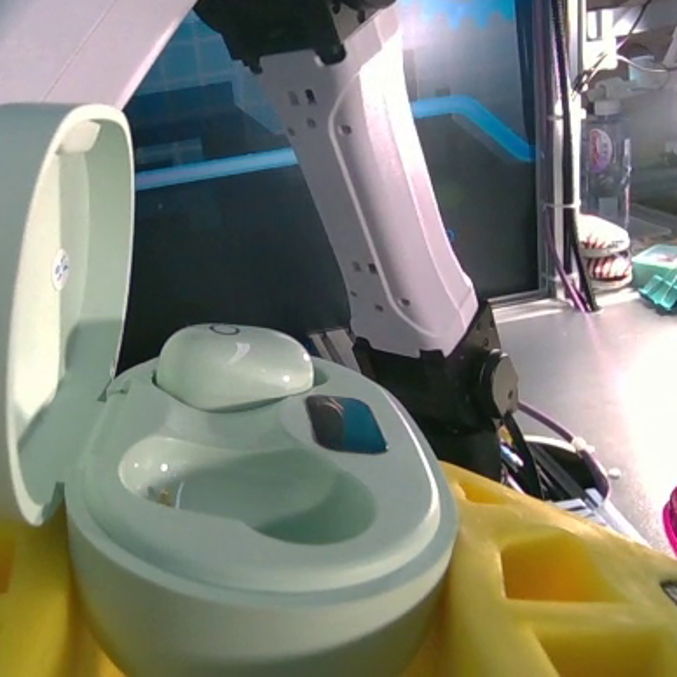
<question>In comparison with the earbud, is the lid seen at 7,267 positioned left or right in the photo?</question>
<answer>Left</answer>
<question>To get to the charging case seen at 243,494 in this view, which way must the lid slide, left or right?</question>
<answer>Right</answer>
<question>Imagine the robot picked up the earbud and placed it at the lid. Would it have moved the object closer to the camera or farther from the camera?</question>
<answer>Closer</answer>
<question>The charging case seen at 243,494 is the goal: which vertical direction on screen gets the earbud there?</question>
<answer>Down</answer>
